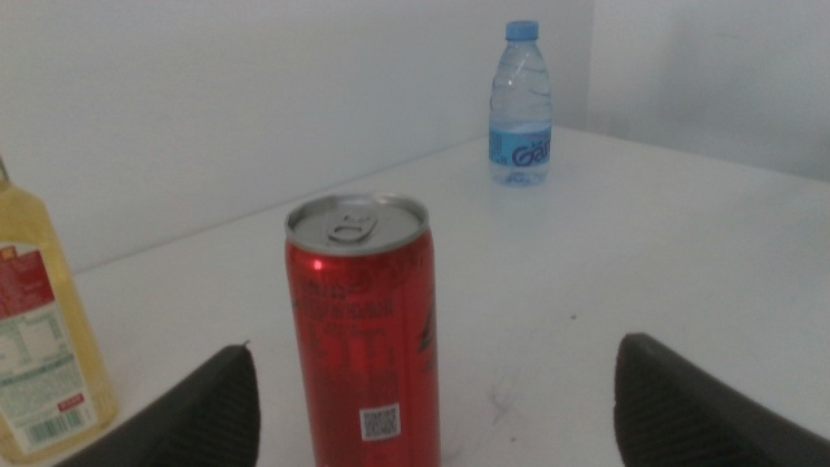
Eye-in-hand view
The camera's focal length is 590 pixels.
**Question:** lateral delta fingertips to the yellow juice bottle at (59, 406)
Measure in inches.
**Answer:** 7.6 in to the left.

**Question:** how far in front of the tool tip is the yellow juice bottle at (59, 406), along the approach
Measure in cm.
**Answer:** 15.9 cm forward.

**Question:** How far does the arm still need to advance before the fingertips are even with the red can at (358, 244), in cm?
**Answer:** Estimated 8.3 cm.

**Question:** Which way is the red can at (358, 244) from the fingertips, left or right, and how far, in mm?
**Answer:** Close to 24 mm to the left.

